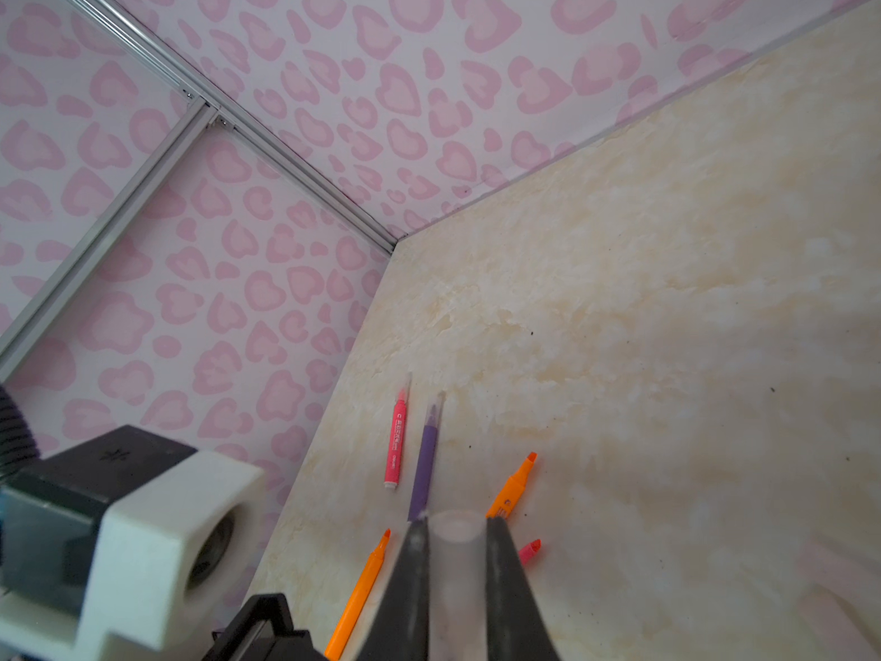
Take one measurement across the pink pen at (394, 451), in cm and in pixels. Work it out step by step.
Physical size ≈ 12.1 cm
Edge pixels: (390, 488), (402, 386)
Apparent size = √((402 - 390)² + (488 - 386)²) = 103 px
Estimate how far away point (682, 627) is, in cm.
20.3
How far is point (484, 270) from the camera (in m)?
0.51
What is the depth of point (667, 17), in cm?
37.7
